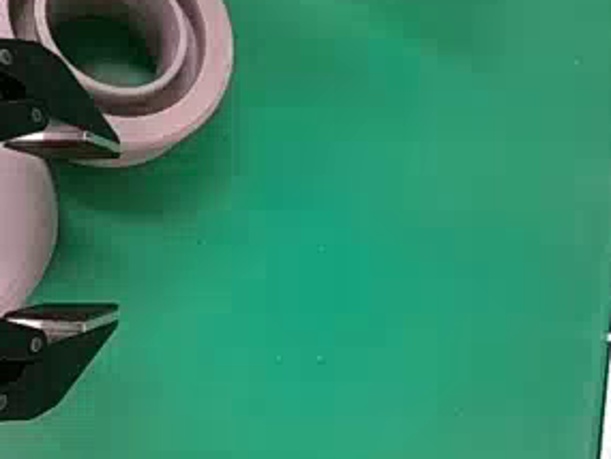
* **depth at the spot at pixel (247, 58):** 27 cm
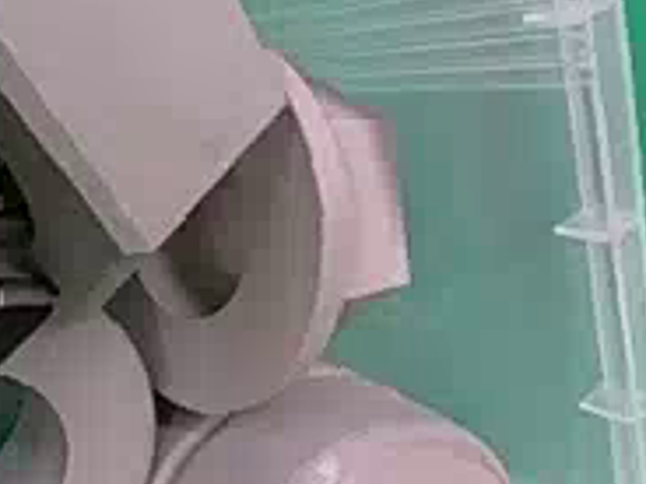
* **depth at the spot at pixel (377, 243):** 18 cm
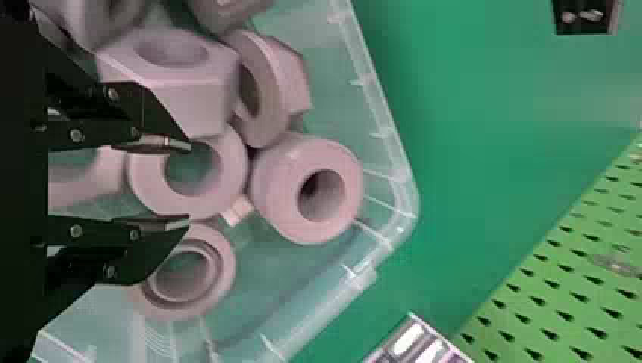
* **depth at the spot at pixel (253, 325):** 29 cm
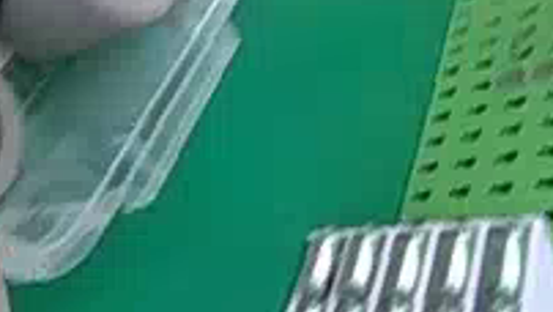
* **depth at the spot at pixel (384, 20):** 86 cm
